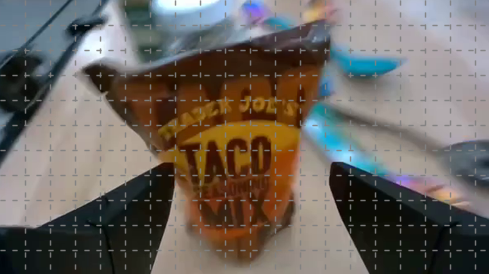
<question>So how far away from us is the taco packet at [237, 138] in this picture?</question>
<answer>9.3 cm</answer>
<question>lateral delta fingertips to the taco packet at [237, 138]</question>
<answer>0.7 cm left</answer>
